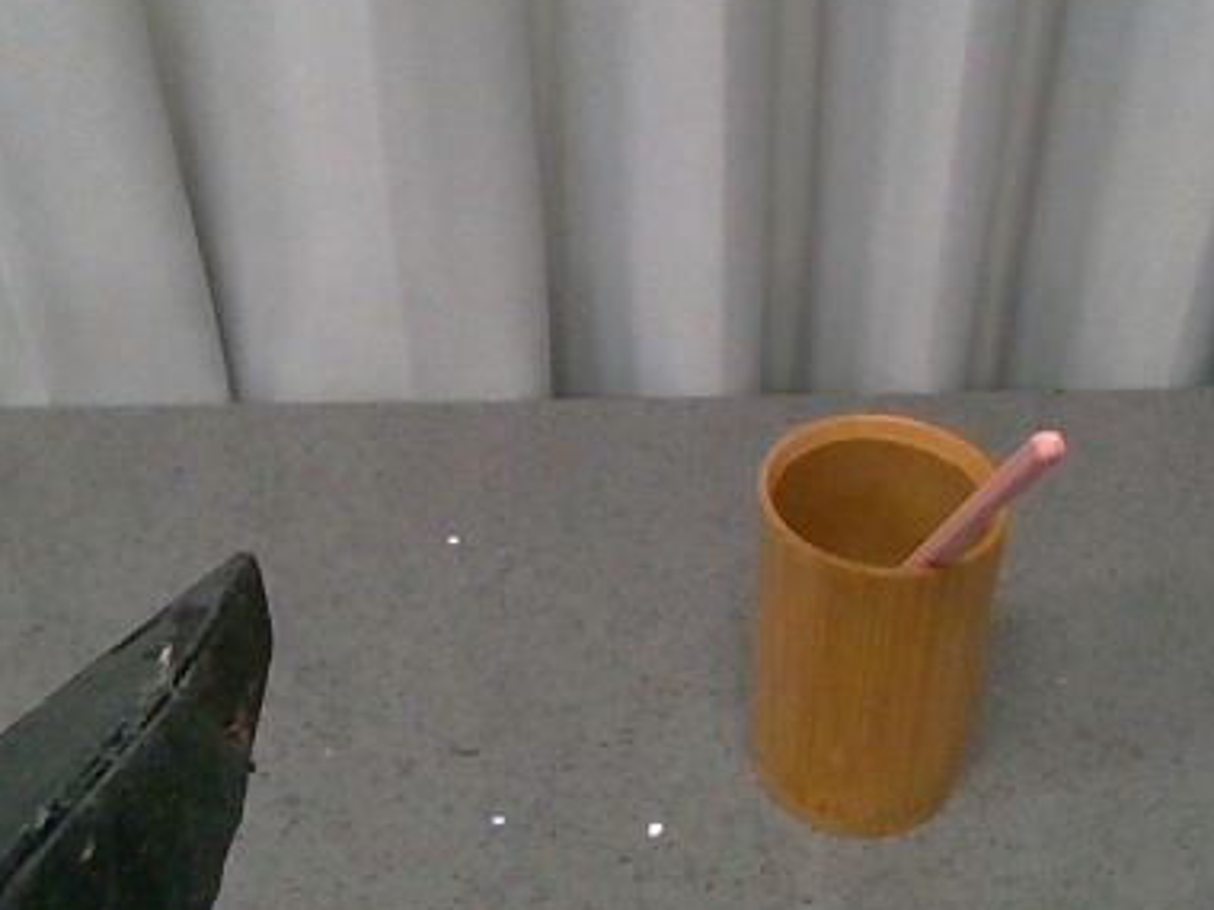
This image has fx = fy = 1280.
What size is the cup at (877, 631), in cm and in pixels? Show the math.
Physical span ≈ 14.7 cm
Edge pixels: (872, 835), (884, 417)
Apparent span = sqrt((884 - 872)^2 + (835 - 417)^2) = 418 px
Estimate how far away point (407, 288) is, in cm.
63.7
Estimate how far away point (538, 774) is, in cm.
47.1
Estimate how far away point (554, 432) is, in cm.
65.4
